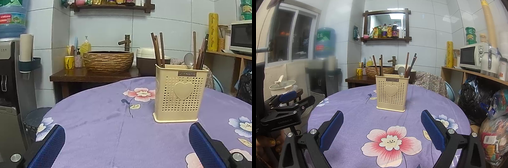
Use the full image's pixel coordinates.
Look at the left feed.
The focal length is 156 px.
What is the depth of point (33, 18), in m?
0.912
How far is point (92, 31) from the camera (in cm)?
135.7
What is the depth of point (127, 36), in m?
1.302
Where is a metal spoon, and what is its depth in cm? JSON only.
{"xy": [188, 59], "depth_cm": 43.3}
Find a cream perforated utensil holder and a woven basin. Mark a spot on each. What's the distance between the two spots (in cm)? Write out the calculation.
Cream perforated utensil holder: pixel (180, 97), depth: about 39.6 cm
Woven basin: pixel (108, 60), depth: about 100.0 cm
Difference across the image: about 31.7 cm
Depth difference = 100.0 - 39.6 = 60.4 cm
Total distance = sqrt(difference across the image^2 + depth difference^2) = sqrt(31.7^2 + 60.4^2) = 68.2 cm
